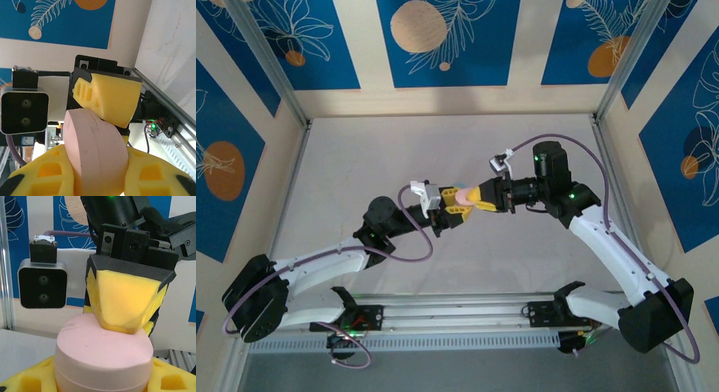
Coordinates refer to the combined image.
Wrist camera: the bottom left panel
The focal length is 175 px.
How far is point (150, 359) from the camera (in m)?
0.064
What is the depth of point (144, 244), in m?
0.130
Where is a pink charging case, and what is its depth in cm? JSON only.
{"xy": [102, 358], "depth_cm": 5.8}
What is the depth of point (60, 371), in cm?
6.2
